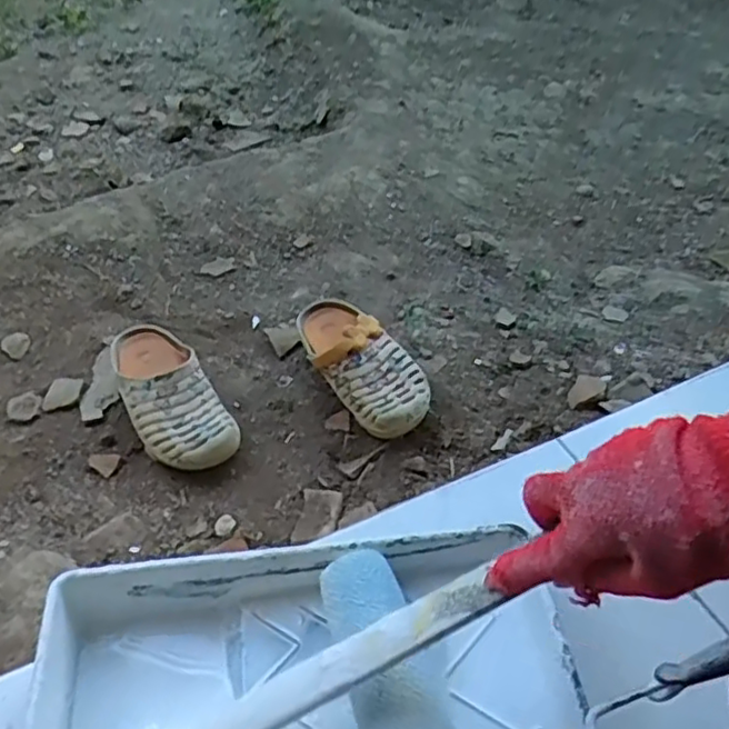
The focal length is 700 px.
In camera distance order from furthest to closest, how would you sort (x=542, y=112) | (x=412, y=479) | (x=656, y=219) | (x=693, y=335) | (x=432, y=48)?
(x=432, y=48), (x=542, y=112), (x=656, y=219), (x=693, y=335), (x=412, y=479)

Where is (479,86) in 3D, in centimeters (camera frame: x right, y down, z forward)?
(22.8, -55.2, 138.8)

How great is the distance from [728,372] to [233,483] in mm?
548

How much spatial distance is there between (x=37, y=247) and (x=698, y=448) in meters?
0.974

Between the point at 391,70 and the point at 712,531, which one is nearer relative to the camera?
the point at 712,531

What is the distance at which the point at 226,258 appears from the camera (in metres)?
1.067

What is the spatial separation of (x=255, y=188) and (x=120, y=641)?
82.2 centimetres

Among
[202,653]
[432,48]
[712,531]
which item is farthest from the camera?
[432,48]

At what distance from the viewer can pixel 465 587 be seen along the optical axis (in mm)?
404

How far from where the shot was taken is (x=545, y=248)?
110.3 centimetres

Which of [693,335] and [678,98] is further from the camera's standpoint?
[678,98]

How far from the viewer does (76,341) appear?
934mm

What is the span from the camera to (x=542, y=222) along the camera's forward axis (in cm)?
113.7

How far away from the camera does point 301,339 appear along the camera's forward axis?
2.920ft

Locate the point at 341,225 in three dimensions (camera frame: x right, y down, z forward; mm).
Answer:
(-36, -220, 1103)

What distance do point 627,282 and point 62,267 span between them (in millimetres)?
821

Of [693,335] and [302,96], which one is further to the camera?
[302,96]

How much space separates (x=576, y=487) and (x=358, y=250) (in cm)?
76.5

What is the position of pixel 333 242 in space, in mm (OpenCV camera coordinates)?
(-47, -187, 1078)

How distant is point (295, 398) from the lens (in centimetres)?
87.4

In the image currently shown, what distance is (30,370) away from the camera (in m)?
0.909

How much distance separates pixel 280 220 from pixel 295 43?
2.430ft

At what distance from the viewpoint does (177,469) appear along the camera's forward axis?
0.776 m
